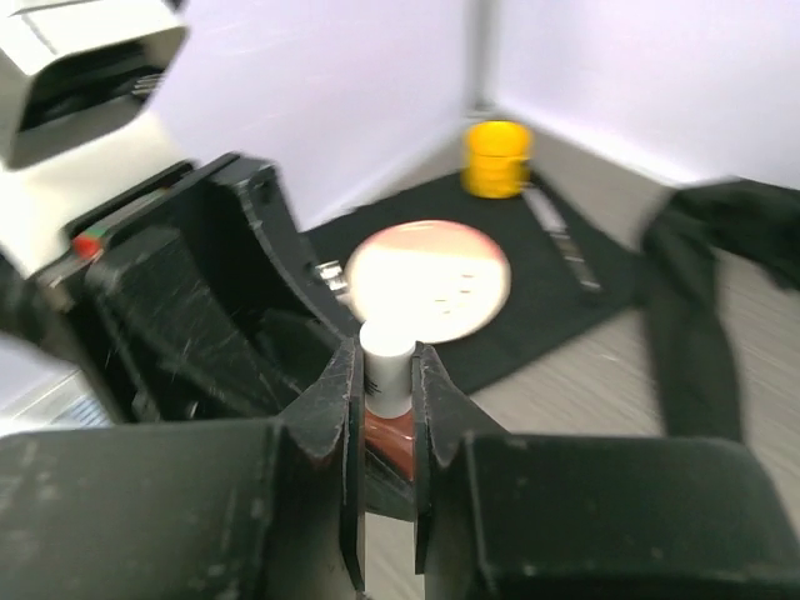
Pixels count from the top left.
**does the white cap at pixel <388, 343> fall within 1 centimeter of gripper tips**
nope

